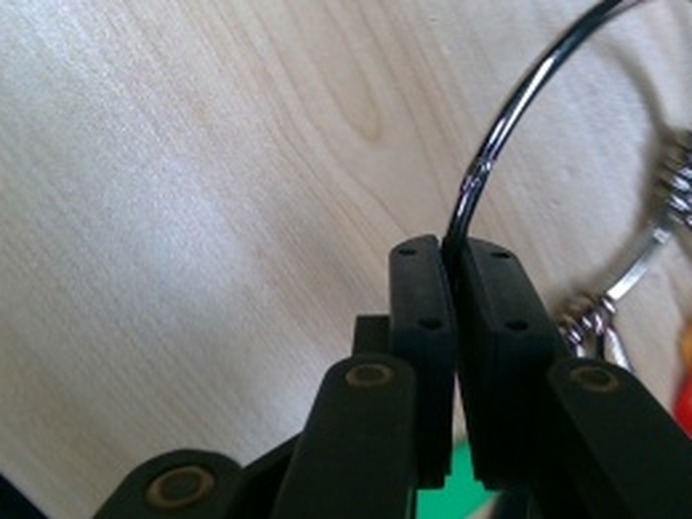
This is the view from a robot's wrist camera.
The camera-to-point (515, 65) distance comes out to 13.7 cm.
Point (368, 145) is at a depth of 14.2 cm.
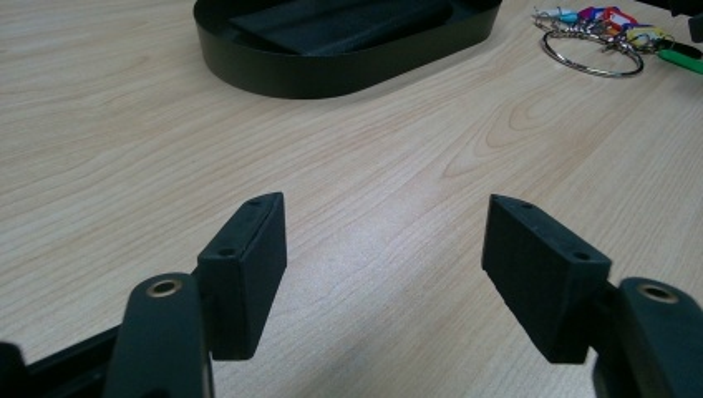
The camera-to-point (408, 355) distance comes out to 13.1 cm.
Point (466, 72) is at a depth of 28.9 cm.
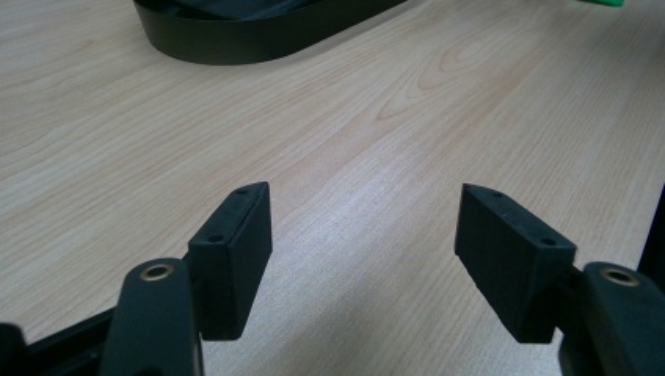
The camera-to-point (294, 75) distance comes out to 23.2 cm.
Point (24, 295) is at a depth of 12.7 cm.
